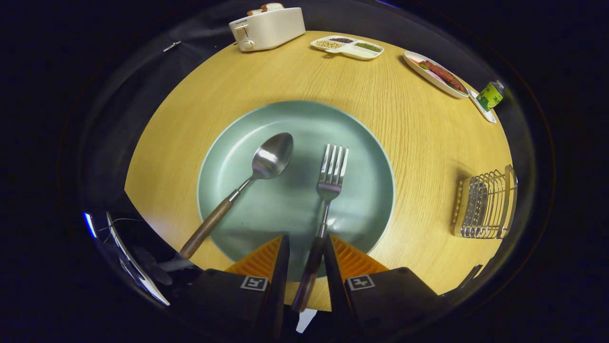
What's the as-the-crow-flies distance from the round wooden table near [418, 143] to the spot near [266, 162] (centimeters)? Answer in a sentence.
The spot near [266, 162] lies at a distance from the round wooden table near [418, 143] of about 19.4 cm.

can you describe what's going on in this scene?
a gripper with orange pads is over a light wood table, close to a big green plate with a spoon and a fork resting on it. toward the back there's a white appliance-like box, a divided dish with small portions of food and an oval dish with something reddish. a wire rack stands off to the right, and the area around the table is dark.

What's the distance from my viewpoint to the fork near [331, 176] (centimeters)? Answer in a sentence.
The fork near [331, 176] has a depth from the camera of 15.6 cm.

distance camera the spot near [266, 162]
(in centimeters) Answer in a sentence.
The distance between the lens and the spot near [266, 162] is 15.8 cm.

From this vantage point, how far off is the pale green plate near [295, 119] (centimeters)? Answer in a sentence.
From the lens, the pale green plate near [295, 119] is about 17.1 cm away.

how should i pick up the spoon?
grip it by the brown handle

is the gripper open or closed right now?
it looks partly open, with a gap between the two fingers.

